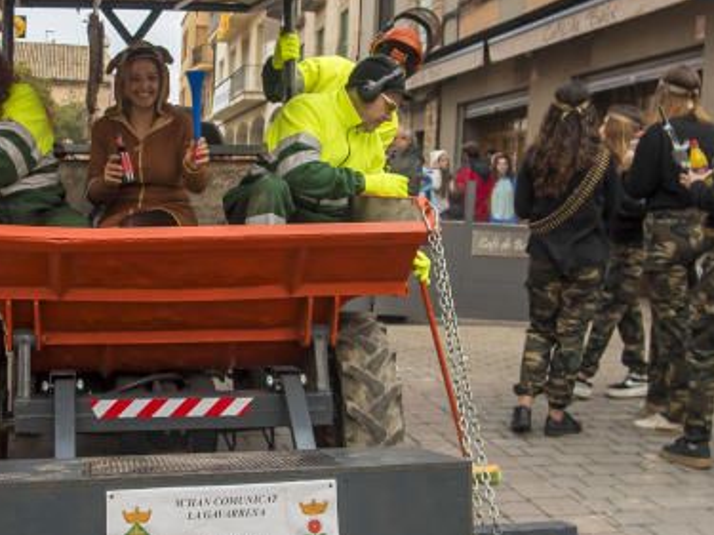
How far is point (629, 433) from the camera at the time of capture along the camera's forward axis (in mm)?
6248

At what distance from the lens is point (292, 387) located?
3.66m

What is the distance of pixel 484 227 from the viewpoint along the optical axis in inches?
413

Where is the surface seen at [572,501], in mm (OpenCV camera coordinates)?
(895, 993, 4894)

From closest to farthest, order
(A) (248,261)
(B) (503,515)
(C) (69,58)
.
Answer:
(A) (248,261)
(B) (503,515)
(C) (69,58)

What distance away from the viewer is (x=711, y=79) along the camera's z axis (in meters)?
11.8

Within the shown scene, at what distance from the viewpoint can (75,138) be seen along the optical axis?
19.8 ft

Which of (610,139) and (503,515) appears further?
(610,139)

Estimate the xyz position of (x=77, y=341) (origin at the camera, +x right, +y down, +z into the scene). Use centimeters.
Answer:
(-89, 23, 345)

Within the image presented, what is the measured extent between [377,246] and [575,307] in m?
2.97

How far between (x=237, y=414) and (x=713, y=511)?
2294 mm

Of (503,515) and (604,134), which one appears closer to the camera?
(503,515)

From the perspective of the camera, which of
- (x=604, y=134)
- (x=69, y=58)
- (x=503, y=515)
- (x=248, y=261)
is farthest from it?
(x=69, y=58)

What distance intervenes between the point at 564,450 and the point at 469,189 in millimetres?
8542

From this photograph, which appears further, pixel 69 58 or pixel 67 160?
pixel 69 58

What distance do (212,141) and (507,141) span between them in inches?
534

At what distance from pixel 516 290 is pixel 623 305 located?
368 cm

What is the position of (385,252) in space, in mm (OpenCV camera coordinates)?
(77, -47, 3371)

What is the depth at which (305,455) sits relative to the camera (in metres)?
3.04

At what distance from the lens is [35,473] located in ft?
8.96

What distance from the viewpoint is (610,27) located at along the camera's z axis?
543 inches

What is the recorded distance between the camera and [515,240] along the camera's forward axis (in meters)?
10.4

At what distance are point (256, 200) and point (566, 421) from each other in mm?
2747
